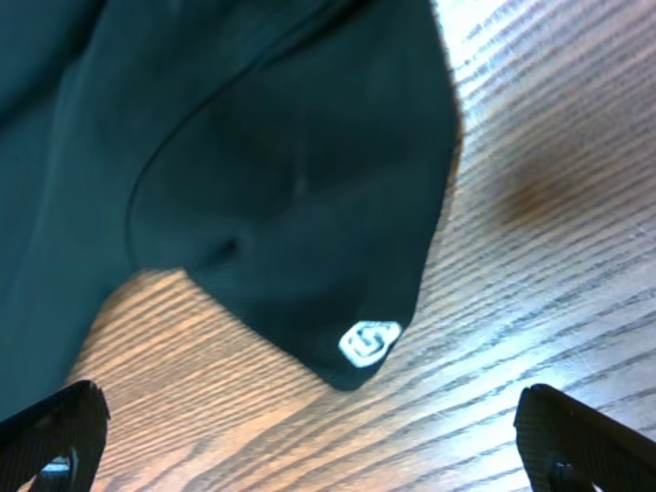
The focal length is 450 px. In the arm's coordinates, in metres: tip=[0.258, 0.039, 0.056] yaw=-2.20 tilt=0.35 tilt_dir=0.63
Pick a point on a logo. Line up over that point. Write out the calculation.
Logo: at (371, 336)
Where the gripper would land: (374, 286)
Gap right in the picture ≈ 0.000 m
Gap up in the picture ≈ -0.020 m
Picture right, in the arm's axes = (cos(yaw), sin(yaw)) = (cos(-2.20), sin(-2.20)) = (-0.589, -0.808)
Picture up, in the arm's axes = (-sin(yaw), cos(yaw)) = (0.808, -0.589)
Move = gap right × picture right + gap up × picture up = 0.000 × (-0.589, -0.808) + (-0.020) × (0.808, -0.589) = (-0.016, 0.012) m
New position = tip + move = (0.258, 0.039) + (-0.016, 0.012) = (0.242, 0.051) m
Length of the move = √((-0.016)² + 0.012²) = 0.02000 m
Lined up before the move (within 0.02 m)? 0.02000 ≥ 0.02, so no
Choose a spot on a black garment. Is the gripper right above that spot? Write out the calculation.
Black garment: at (212, 137)
Where the gripper would land: (374, 286)
Gap right in the picture ≈ -0.062 m
Gap up in the picture ≈ 0.049 m
Picture right, in the arm's axes = (cos(yaw), sin(yaw)) = (cos(-2.20), sin(-2.20)) = (-0.589, -0.808)
Picture up, in the arm's axes = (-sin(yaw), cos(yaw)) = (0.808, -0.589)
Move = gap right × picture right + gap up × picture up = -0.062 × (-0.589, -0.808) + 0.049 × (0.808, -0.589) = (0.076, 0.021) m
New position = tip + move = (0.258, 0.039) + (0.076, 0.021) = (0.334, 0.060) m
Length of the move = √(0.076² + 0.021²) = 0.079 m
Lined up (within 0.02 m)? 0.079 ≥ 0.02, so no
